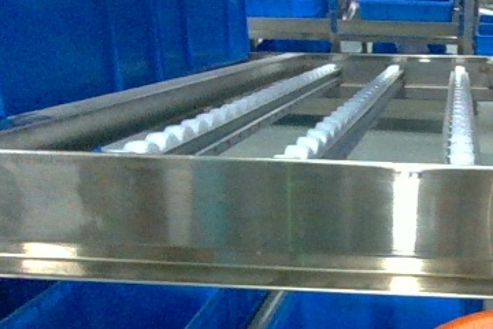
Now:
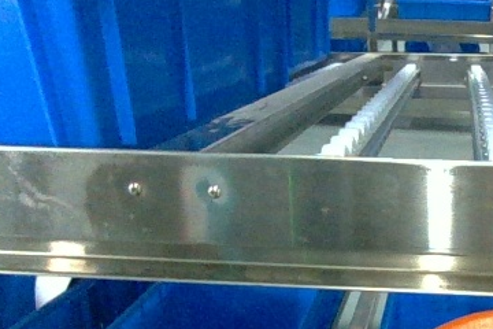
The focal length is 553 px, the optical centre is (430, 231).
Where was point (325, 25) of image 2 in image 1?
[242, 25]
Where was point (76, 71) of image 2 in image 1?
out of view
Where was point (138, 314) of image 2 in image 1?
[36, 311]
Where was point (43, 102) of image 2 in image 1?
out of view
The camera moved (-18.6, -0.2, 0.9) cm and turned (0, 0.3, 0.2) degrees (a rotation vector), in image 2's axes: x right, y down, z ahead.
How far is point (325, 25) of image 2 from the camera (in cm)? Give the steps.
Match in image 1: (242, 25)
Lens distortion: small
Without the rotation = (242, 25) rotated by (0, -0.3, -0.2) degrees = (238, 25)
Parallax in x = 238 - 325 = -87 px
Pixels from centre = 238 - 430 = -192 px
Depth = (focal length * move right - pixels from centre * move ahead) / parallax = (553 * (-18.6) - (-192) * 0.9) / (-87) = (-10285.8 - (-172.8)) / (-87) = -10113 / (-87) = 116.2 cm
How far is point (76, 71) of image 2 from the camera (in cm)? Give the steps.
Match in image 1: out of view, so can't triangulate
Depth ~ 36.6 cm
